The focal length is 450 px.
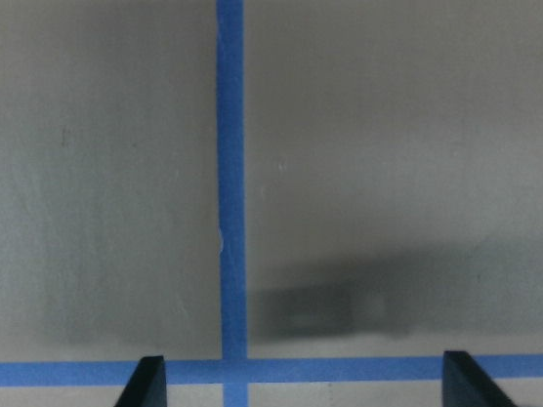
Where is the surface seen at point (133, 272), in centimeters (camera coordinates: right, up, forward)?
(-5.4, -2.7, 17.6)

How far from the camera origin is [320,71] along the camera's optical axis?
0.173 metres

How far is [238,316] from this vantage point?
180mm

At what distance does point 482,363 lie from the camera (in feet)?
0.613

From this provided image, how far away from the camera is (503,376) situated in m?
0.188

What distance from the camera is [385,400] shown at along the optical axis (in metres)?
0.186

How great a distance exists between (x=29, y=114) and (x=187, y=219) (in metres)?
0.071

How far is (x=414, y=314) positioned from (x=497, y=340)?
37 millimetres

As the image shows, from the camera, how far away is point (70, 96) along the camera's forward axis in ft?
0.557

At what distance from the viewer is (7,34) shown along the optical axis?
0.167 metres

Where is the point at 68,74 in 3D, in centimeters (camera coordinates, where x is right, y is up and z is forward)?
(-7.6, 4.8, 16.9)

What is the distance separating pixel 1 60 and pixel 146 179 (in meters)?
0.069

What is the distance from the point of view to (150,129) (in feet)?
0.565

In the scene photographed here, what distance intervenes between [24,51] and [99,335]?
0.112 m

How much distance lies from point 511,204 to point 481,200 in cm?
1.2

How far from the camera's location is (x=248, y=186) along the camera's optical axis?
0.576ft

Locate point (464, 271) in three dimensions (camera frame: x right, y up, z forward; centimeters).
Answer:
(7.8, -2.8, 18.3)

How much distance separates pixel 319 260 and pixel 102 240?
0.085m
